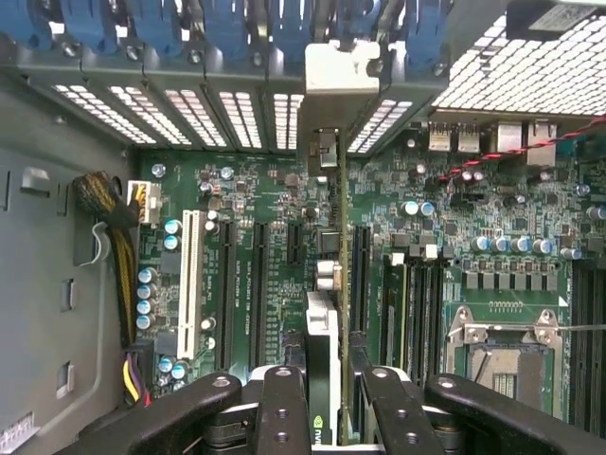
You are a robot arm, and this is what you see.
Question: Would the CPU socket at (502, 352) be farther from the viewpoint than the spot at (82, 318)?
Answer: yes

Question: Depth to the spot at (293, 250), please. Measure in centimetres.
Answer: About 22.3 cm from the camera.

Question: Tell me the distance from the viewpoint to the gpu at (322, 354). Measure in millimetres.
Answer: The depth is 136 mm.

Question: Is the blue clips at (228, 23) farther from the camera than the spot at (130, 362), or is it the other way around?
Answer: The spot at (130, 362), I'd say.

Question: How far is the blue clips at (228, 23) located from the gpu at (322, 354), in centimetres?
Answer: Looks like 11.3 cm.

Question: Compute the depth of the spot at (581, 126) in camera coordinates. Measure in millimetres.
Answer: The camera is 217 mm from the spot at (581, 126).

